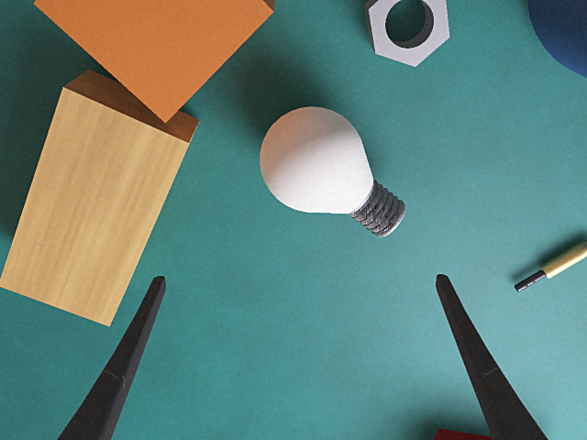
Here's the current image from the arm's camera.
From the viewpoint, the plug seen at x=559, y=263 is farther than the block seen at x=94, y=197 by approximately 39 millimeters.
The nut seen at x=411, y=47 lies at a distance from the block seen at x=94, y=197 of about 122 millimeters.
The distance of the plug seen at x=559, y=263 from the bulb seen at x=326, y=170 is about 120 millimeters.
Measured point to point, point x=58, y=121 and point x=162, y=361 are 127 millimeters apart.
